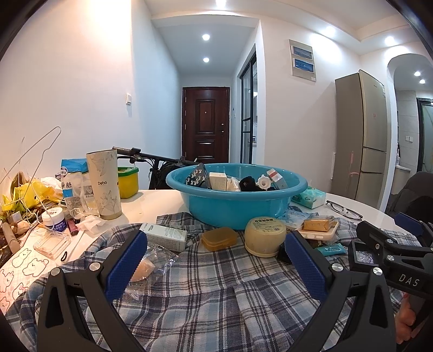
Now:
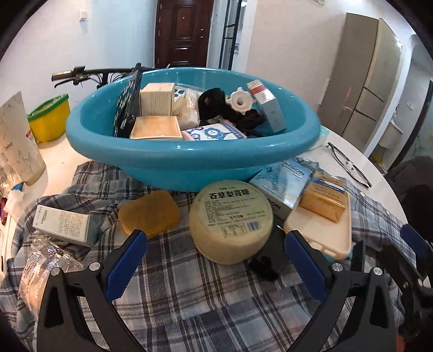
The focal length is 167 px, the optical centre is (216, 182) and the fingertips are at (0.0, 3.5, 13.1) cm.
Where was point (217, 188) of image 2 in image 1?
[257, 218]
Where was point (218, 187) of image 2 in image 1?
[258, 218]
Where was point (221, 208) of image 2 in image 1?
[260, 224]
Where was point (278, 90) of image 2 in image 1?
[283, 172]
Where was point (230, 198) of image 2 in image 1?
[264, 221]
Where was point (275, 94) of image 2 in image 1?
[282, 175]
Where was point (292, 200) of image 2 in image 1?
[297, 226]
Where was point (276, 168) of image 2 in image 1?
[287, 215]
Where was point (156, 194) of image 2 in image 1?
[223, 227]
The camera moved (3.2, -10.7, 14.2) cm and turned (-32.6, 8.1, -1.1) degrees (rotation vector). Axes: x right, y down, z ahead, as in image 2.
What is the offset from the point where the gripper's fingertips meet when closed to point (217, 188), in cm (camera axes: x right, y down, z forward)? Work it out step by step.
In image 1: (257, 218)
Lens distortion: small
Corrected for the turn = (257, 218) rotated by (32.6, -8.1, 1.1) degrees = (233, 121)
Disparity in y = 121 - 188 = -67 px
Pixels from centre = 121 - 182 = -61 px
Depth = (focal length · move down - pixels from centre · move ahead) / disparity = (167 · (-10.7) - (-61) · 14.2) / (-67) = (-1786.9 - (-866.2)) / (-67) = -920.7 / (-67) = 13.7 cm
Right of the camera = (x - centre x) · depth / focal length = (217 - 216) · 13.7 / 167 = 0.1 cm
Down from the camera = (y - centre y) · depth / focal length = (188 - 182) · 13.7 / 167 = 0.5 cm
From the fingertips = (right, down, depth) - fingertips = (0.1, 0.5, 13.7) - (0.0, 3.5, 13.1) = (0.1, -3.0, 0.6) cm
Between the fingers? no
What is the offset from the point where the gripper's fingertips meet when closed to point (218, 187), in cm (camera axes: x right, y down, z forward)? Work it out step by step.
In image 1: (258, 218)
Lens distortion: small
Corrected for the turn = (258, 218) rotated by (32.6, -8.1, 1.1) degrees = (234, 121)
Disparity in y = 121 - 187 = -66 px
Pixels from centre = 121 - 182 = -61 px
Depth = (focal length · move down - pixels from centre · move ahead) / disparity = (167 · (-10.7) - (-61) · 14.2) / (-66) = (-1786.9 - (-866.2)) / (-66) = -920.7 / (-66) = 14.0 cm
Right of the camera = (x - centre x) · depth / focal length = (218 - 216) · 14.0 / 167 = 0.2 cm
Down from the camera = (y - centre y) · depth / focal length = (187 - 182) · 14.0 / 167 = 0.4 cm
From the fingertips = (right, down, depth) - fingertips = (0.2, 0.4, 14.0) - (0.0, 3.5, 13.1) = (0.2, -3.1, 0.9) cm
Between the fingers? no
